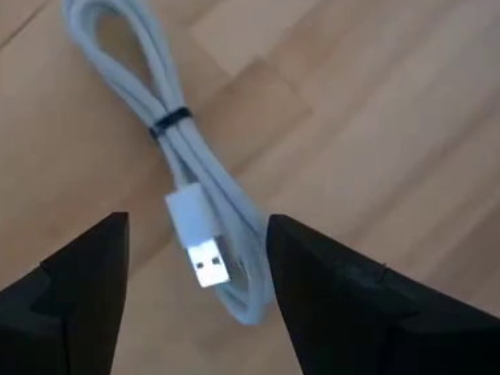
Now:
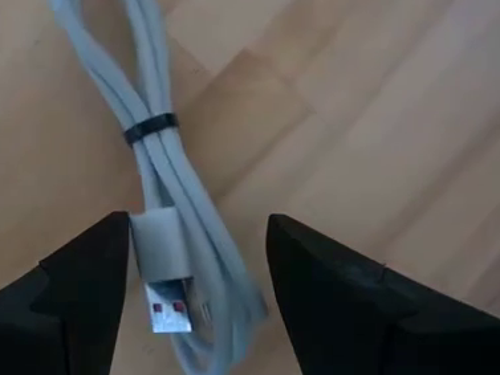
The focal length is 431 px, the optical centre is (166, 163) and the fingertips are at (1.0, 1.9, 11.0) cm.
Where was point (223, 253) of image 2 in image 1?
[247, 216]
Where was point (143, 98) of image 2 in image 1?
[160, 100]
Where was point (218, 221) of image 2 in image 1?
[239, 191]
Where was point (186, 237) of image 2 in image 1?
[213, 206]
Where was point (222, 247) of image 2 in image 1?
[245, 212]
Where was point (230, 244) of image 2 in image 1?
[252, 209]
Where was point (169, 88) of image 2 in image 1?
[180, 90]
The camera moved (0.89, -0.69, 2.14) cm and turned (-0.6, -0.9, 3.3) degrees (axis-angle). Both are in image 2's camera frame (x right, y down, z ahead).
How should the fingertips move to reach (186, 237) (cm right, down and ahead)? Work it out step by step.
Match in image 1: (213, 206)
Lens distortion: small
With the camera's turn undone = (213, 206) rotated by (0.6, 0.9, -3.3) degrees = (222, 199)
Parallax in y = 199 - 237 = -38 px
Pixels from centre = 199 - 163 = 36 px
Depth = (focal length * move down - pixels from centre * move ahead) / parallax = (431 * (-0.69) - 36 * 2.14) / (-38) = (-297.39 - 77.04) / (-38) = -374.43 / (-38) = 9.9 cm
Right of the camera = (x - centre x) * depth / focal length = (186 - 166) * 9.9 / 431 = 0.5 cm
Down from the camera = (y - centre y) * depth / focal length = (237 - 163) * 9.9 / 431 = 1.7 cm
Offset = (right, down, depth) - fingertips = (0.5, 1.7, 9.9) - (1.0, 1.9, 11.0) = (-0.5, -0.2, -1.1) cm
Between the fingers? yes
